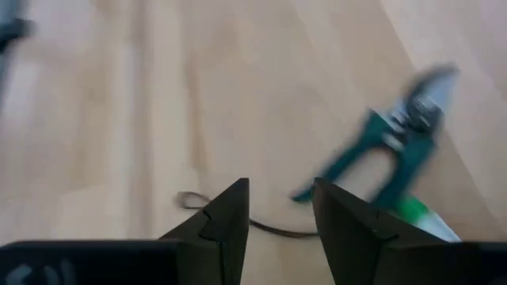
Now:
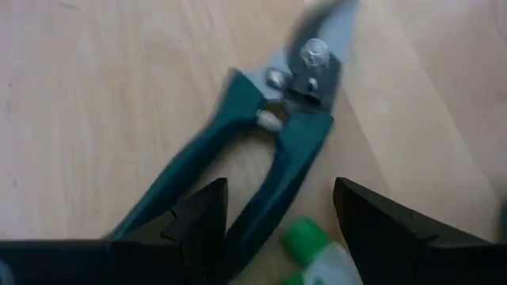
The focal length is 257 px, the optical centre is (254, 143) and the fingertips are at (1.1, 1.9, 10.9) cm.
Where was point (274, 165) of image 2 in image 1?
[399, 170]
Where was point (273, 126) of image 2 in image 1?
[398, 147]
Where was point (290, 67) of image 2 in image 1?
[406, 111]
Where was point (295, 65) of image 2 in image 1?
[410, 109]
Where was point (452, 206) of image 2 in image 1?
out of view
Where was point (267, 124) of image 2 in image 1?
[394, 146]
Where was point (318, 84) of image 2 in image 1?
[428, 123]
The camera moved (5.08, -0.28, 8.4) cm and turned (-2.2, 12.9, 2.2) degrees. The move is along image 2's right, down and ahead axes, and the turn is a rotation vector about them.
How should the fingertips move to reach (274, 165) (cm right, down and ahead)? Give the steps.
In image 1: (399, 170)
Lens distortion: small
With the camera's turn undone = (399, 170) rotated by (2.2, -12.9, -2.2) degrees = (331, 154)
Shift in x = 331 - 274 = 57 px
Pixels from centre = 331 - 254 = 77 px
Depth = (focal length × move right - pixels from centre × move ahead) / shift = (257 × 5.08 - 77 × 8.4) / 57 = (1305.56 - 646.8) / 57 = 658.76 / 57 = 11.6 cm
Right of the camera = (x - centre x) × depth / focal length = (274 - 254) × 11.6 / 257 = 0.9 cm
Down from the camera = (y - centre y) × depth / focal length = (165 - 143) × 11.6 / 257 = 1.0 cm
From the fingertips = (right, down, depth) - fingertips = (0.9, 1.0, 11.6) - (1.1, 1.9, 10.9) = (-0.2, -0.9, 0.7) cm
Would the fingertips close on that exact spot? maybe
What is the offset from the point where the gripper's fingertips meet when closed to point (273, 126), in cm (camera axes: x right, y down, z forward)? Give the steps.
In image 1: (398, 147)
Lens distortion: small
With the camera's turn undone = (398, 147) rotated by (2.2, -12.9, -2.2) degrees = (329, 133)
Shift in x = 329 - 273 = 56 px
Pixels from centre = 329 - 254 = 75 px
Depth = (focal length × move right - pixels from centre × move ahead) / shift = (257 × 5.08 - 75 × 8.4) / 56 = (1305.56 - 630) / 56 = 675.56 / 56 = 12.1 cm
Right of the camera = (x - centre x) × depth / focal length = (273 - 254) × 12.1 / 257 = 0.9 cm
Down from the camera = (y - centre y) × depth / focal length = (126 - 143) × 12.1 / 257 = -0.8 cm
From the fingertips = (right, down, depth) - fingertips = (0.9, -0.8, 12.1) - (1.1, 1.9, 10.9) = (-0.2, -2.7, 1.2) cm
Would the fingertips close on that exact spot? no
